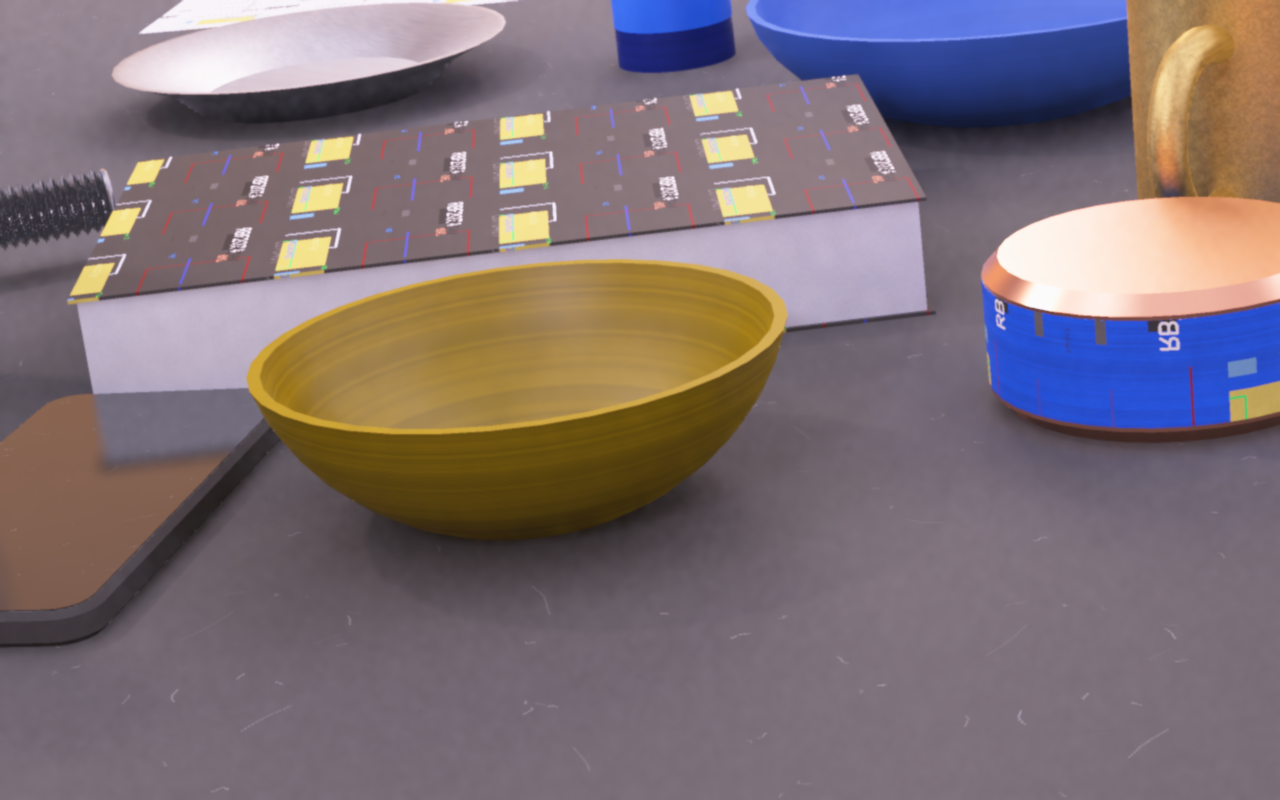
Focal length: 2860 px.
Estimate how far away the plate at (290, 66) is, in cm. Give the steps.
True size ≈ 13.0 cm
Edges: (134, 88), (484, 41)
Apparent size = √((484 - 134)² + (88 - 41)²) = 353 px
Depth = focal length · true size / apparent size = 2860 · 13.0 / 353 = 105.3 cm
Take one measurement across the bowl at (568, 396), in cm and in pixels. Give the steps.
True size ≈ 10.7 cm
Edges: (274, 431), (769, 373)
Apparent size = √((769 - 274)² + (431 - 373)²) = 498 px
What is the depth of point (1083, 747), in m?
0.501
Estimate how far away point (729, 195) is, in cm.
75.9
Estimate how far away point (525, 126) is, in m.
0.863
